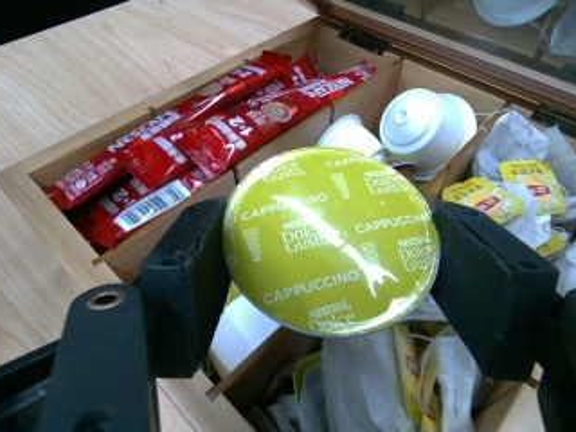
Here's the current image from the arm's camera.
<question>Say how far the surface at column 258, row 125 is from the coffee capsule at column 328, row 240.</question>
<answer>Straight line: 12.2 centimetres.</answer>
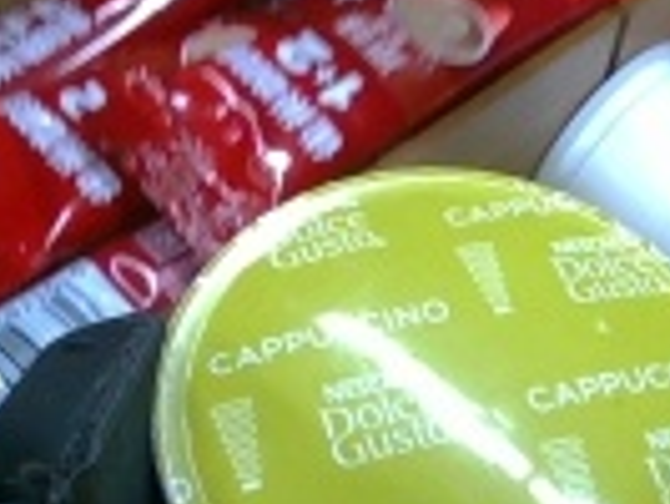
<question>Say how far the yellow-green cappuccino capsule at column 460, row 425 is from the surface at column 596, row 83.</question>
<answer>Straight line: 11.0 centimetres.</answer>
